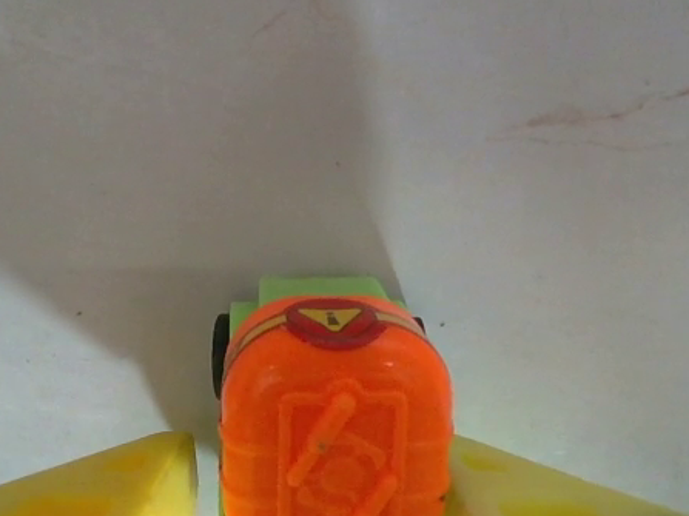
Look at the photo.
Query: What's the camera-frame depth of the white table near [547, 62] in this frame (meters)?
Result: 0.088 m
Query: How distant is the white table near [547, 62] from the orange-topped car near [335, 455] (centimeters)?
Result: 6.2 cm
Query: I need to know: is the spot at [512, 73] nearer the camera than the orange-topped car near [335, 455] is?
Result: No
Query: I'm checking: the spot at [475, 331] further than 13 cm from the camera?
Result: No
